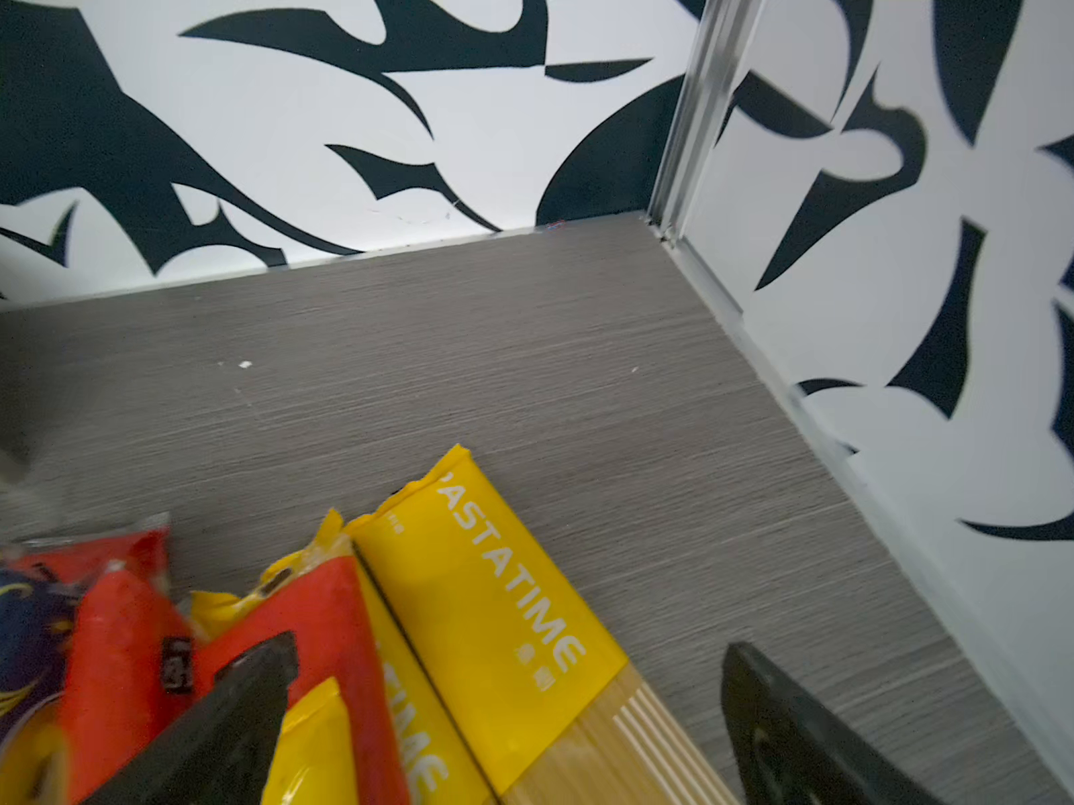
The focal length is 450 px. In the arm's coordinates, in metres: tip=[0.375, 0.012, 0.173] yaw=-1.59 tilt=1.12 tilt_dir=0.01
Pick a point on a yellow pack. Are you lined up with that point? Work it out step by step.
Yellow pack: at (490, 593)
Spot straight below the gripper: (530, 726)
Gap right in the picture ≈ -0.020 m
Gap up in the picture ≈ 0.054 m
Picture right, in the arm's axes = (cos(yaw), sin(yaw)) = (cos(-1.59), sin(-1.59)) = (-0.019, -1.000)
Picture up, in the arm's axes = (-sin(yaw), cos(yaw)) = (1.000, -0.019)
Move = gap right · picture right + gap up · picture up = -0.020 · (-0.019, -1.000) + 0.054 · (1.000, -0.019) = (0.054, 0.019) m
Target = tip + move = (0.375, 0.012) + (0.054, 0.019) = (0.429, 0.031) m
Distance to move = √(0.054² + 0.019²) = 0.057 m
Lined up (within 0.02 m)? 0.057 ≥ 0.02, so no
